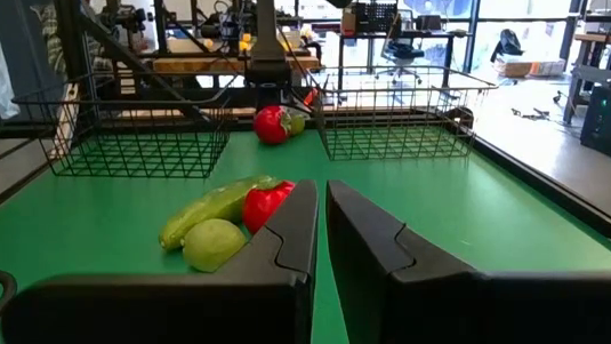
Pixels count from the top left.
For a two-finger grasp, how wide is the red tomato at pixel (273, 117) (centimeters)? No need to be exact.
6 cm
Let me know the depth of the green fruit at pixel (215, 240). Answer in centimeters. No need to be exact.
35 cm
